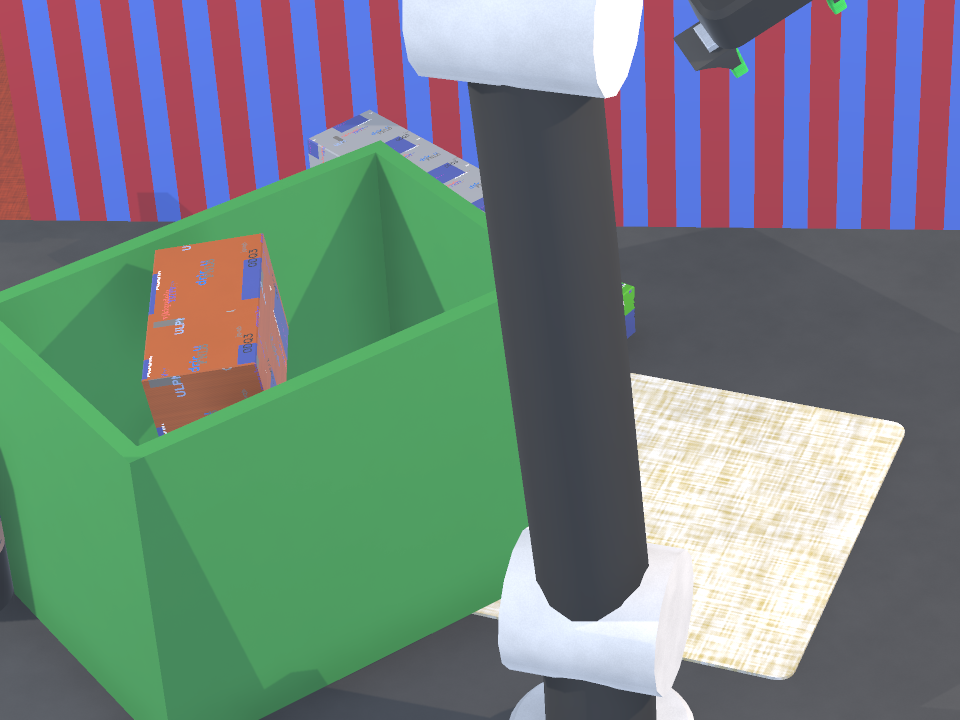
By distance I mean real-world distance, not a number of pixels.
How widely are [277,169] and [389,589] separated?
2.514ft

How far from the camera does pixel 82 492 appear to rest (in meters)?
1.66

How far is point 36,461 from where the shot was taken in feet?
5.59

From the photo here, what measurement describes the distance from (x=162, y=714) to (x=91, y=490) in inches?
5.67

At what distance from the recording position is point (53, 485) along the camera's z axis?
1695 millimetres

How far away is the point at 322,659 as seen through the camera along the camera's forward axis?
173.6cm

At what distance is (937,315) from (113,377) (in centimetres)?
61.0

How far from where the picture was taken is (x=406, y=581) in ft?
5.74

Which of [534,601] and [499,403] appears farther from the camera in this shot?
[499,403]

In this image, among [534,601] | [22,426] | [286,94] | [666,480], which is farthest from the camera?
[286,94]

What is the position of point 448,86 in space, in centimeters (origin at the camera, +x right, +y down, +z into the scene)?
(-2.6, -22.6, 237.6)

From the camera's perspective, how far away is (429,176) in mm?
1808

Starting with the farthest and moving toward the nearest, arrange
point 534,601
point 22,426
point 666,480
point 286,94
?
point 286,94
point 666,480
point 22,426
point 534,601

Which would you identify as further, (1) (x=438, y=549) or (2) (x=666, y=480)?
(2) (x=666, y=480)

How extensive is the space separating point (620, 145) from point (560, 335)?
991mm

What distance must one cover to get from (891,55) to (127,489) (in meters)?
0.95

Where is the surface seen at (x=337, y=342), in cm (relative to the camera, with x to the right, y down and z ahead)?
(-9.3, -1.1, 189.0)

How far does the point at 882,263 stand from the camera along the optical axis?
2105 millimetres

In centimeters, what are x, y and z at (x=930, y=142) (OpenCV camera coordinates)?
(36.9, -17.8, 236.1)

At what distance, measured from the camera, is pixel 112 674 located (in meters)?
1.73

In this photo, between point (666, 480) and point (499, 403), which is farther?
point (666, 480)

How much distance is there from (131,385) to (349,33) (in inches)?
24.91

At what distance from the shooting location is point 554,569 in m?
1.55
